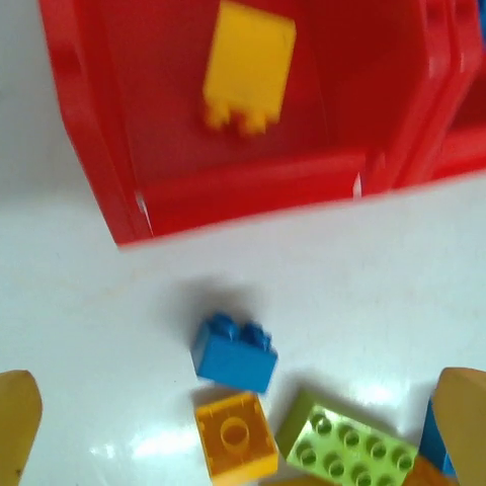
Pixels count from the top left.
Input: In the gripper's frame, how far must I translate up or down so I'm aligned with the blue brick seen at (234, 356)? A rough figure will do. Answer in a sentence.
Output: The TCP, moving up or down in the gripper's frame to center on the blue brick seen at (234, 356), needs to go 0.04 m down.
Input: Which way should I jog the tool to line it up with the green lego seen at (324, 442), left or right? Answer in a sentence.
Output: In the photo, the green lego seen at (324, 442) is found to the right of the gripper.
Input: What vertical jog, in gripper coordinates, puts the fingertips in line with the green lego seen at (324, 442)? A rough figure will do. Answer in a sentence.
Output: The up/down move of the end effector in its own frame that lines it up with the green lego seen at (324, 442) is 0.10 m down.
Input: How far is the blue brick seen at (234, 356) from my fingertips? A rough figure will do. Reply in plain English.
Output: Distance from the fingertips to the blue brick seen at (234, 356): 0.08 m.
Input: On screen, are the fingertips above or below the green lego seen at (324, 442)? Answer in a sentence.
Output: In the 2D image, the fingertips are above the green lego seen at (324, 442).
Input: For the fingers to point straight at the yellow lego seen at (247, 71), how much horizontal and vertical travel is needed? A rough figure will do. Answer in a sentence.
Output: The end effector points straight at the yellow lego seen at (247, 71) after shifting 0.01 m right and 0.06 m up.
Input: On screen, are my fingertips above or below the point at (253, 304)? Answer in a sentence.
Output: In the image, the fingertips are below the point at (253, 304).
